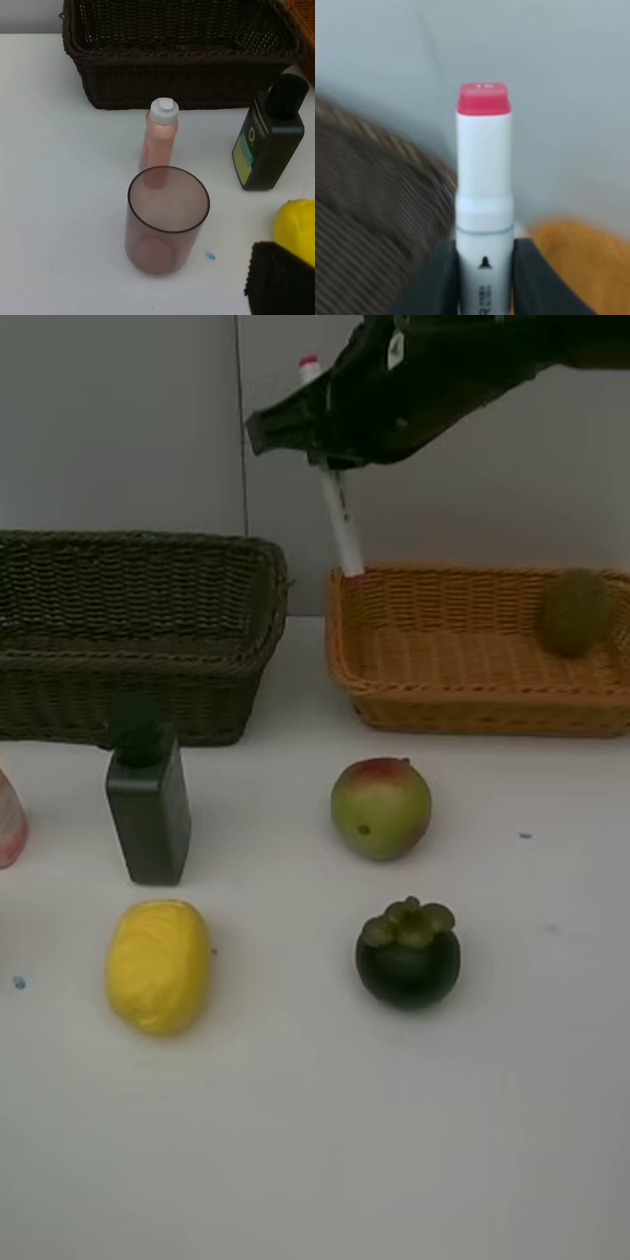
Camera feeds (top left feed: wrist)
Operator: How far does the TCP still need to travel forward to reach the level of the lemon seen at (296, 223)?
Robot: approximately 0.223 m
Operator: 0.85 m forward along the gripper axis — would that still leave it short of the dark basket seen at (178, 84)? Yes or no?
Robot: no
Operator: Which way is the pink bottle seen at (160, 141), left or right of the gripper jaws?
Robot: right
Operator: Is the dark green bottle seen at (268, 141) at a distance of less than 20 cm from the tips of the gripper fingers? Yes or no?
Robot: no
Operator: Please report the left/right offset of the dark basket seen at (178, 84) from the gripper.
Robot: 0.090 m right
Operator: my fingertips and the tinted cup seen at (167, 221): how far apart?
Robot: approximately 0.259 m
